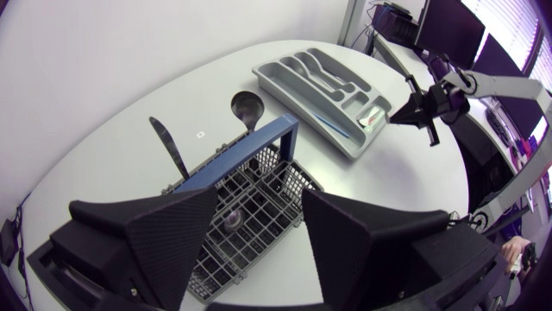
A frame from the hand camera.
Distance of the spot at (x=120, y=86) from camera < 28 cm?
No
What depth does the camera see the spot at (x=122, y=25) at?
About 33.3 cm
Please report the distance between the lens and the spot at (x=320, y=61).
About 63.9 cm
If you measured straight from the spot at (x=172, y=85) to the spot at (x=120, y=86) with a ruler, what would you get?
About 17.1 cm
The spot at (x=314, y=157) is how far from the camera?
About 42.3 cm
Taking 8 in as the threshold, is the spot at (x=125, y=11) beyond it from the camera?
Yes
